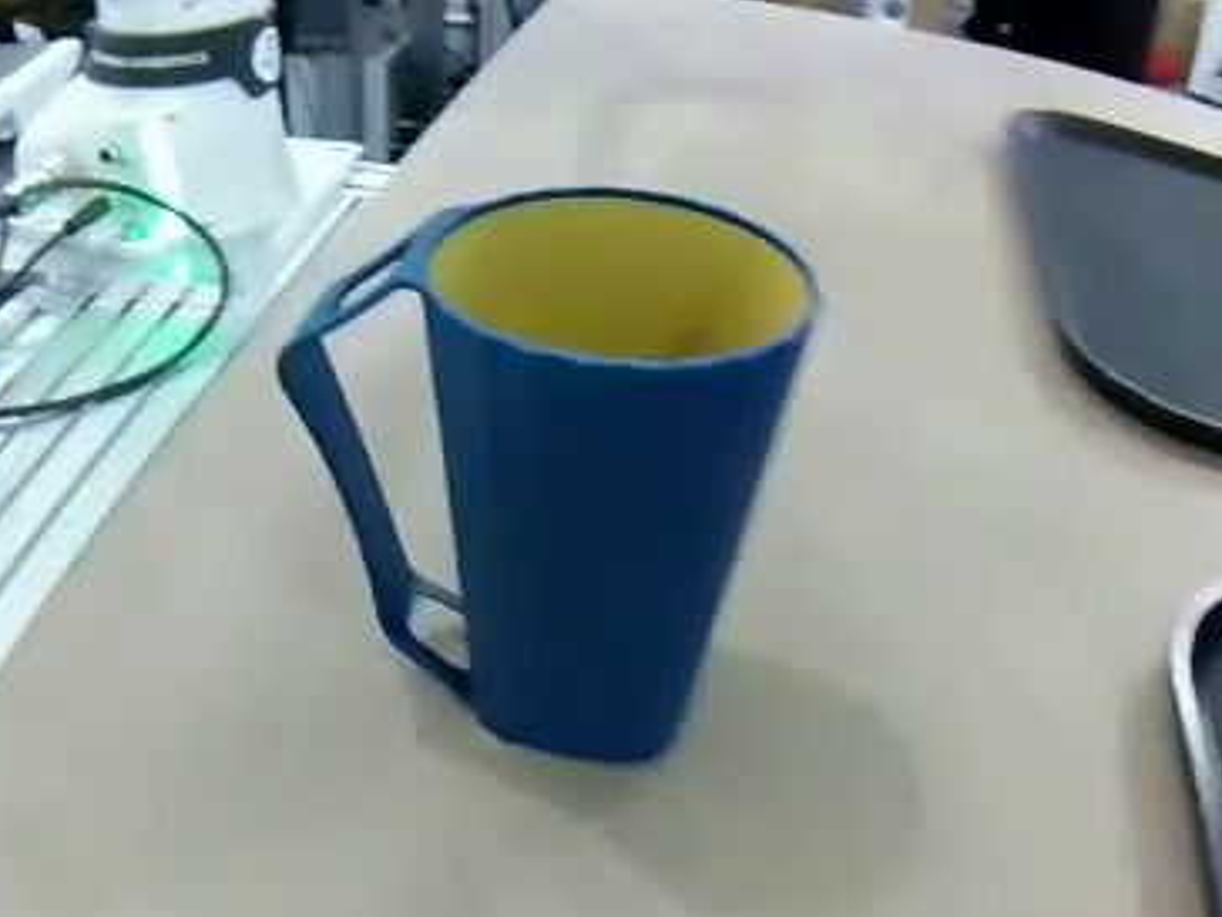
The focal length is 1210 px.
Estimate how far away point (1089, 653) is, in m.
0.33
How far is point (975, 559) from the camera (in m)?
0.36
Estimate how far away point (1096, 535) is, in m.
0.37
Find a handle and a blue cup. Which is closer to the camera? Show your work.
Handle: pixel (397, 270), depth ≈ 23.5 cm
Blue cup: pixel (585, 314), depth ≈ 27.0 cm
Comparison: 23.5 < 27.0
Answer: handle
